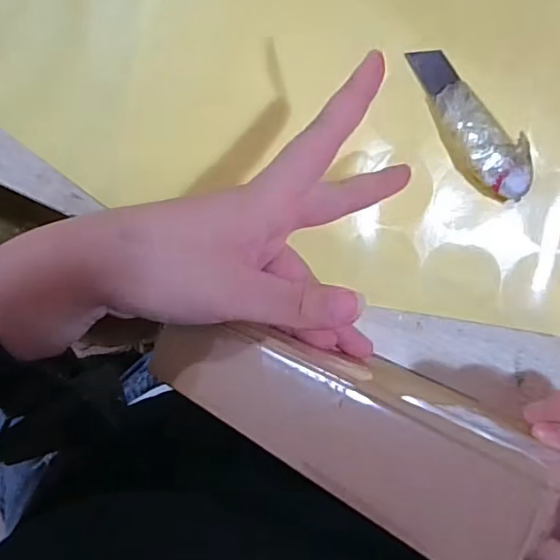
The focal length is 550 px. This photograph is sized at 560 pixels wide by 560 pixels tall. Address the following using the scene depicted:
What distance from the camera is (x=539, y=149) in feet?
1.11

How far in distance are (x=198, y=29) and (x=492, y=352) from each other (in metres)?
0.26

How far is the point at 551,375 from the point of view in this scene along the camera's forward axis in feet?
1.17

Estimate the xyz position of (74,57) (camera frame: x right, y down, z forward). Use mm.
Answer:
(-129, -139, 321)

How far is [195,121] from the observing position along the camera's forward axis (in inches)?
12.82

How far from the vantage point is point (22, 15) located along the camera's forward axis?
31.2 centimetres

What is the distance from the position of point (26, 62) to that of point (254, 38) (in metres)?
0.14

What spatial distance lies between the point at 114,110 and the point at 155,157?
0.135ft

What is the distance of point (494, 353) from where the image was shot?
359mm

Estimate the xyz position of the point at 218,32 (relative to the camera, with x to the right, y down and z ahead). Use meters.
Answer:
(-0.039, -0.148, 0.321)

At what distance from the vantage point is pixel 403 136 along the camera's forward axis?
334 mm

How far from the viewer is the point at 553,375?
1.168ft

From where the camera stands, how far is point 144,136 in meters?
0.33

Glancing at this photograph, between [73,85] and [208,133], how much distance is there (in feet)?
0.30

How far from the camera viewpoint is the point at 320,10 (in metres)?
0.32

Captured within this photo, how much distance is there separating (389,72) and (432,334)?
15.9cm

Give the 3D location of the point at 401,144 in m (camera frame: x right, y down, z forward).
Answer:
(0.066, -0.080, 0.333)

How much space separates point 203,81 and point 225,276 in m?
0.16
